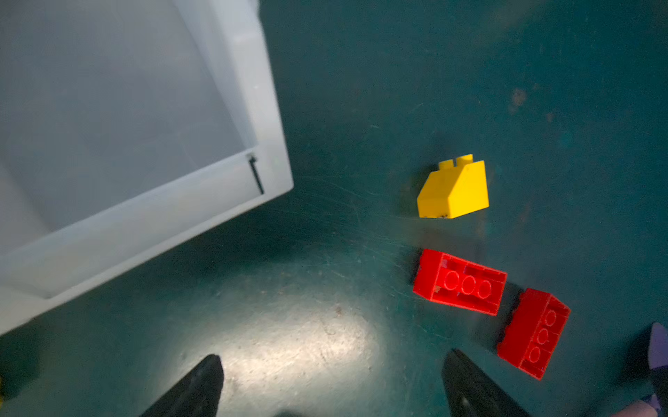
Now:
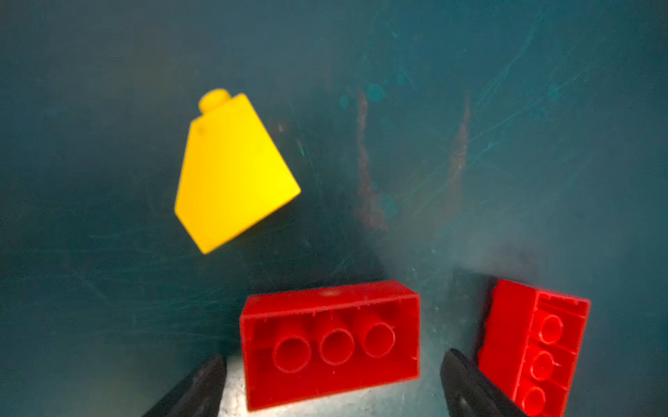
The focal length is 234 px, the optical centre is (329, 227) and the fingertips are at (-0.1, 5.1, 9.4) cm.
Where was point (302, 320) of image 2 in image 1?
[459, 266]
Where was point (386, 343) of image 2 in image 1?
[487, 292]
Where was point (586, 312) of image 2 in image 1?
[567, 314]
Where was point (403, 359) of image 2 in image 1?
[491, 304]
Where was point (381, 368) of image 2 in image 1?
[481, 304]
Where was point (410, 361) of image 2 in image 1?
[494, 305]
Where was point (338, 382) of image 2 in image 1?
[463, 302]
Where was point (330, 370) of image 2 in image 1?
[462, 295]
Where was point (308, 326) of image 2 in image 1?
[460, 270]
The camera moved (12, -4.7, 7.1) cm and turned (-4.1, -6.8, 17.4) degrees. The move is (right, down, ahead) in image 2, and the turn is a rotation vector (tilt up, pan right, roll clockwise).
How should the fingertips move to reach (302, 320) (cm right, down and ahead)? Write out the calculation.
In image 1: (459, 266)
Lens distortion: small
With the camera's turn undone = (459, 266) rotated by (4.1, 6.8, -17.4) degrees = (501, 204)
Disparity in x = 501 - 302 = 199 px
Pixels from centre = 501 - 329 = 172 px
Depth = (focal length × move right - pixels from centre × move ahead) / disparity = (234 × 12 - 172 × 7.1) / 199 = (2808 - 1221.2) / 199 = 1586.8 / 199 = 8.0 cm
Right of the camera ≈ -0.9 cm
Down from the camera ≈ 2.9 cm
Offset = (right, down, depth) - fingertips = (-0.9, 2.9, 8.0) - (-0.1, 5.1, 9.4) = (-0.8, -2.2, -1.4) cm
Between the fingers? no
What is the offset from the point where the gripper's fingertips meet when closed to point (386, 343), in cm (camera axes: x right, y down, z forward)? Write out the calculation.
In image 1: (487, 292)
Lens distortion: small
With the camera's turn undone = (487, 292) rotated by (4.1, 6.8, -17.4) degrees = (540, 221)
Disparity in x = 540 - 386 = 154 px
Pixels from centre = 540 - 329 = 211 px
Depth = (focal length × move right - pixels from centre × move ahead) / disparity = (234 × 12 - 211 × 7.1) / 154 = (2808 - 1498.1) / 154 = 1309.9 / 154 = 8.5 cm
Right of the camera ≈ 2.1 cm
Down from the camera ≈ 3.9 cm
Offset = (right, down, depth) - fingertips = (2.1, 3.9, 8.5) - (-0.1, 5.1, 9.4) = (2.2, -1.2, -0.9) cm
Between the fingers? maybe
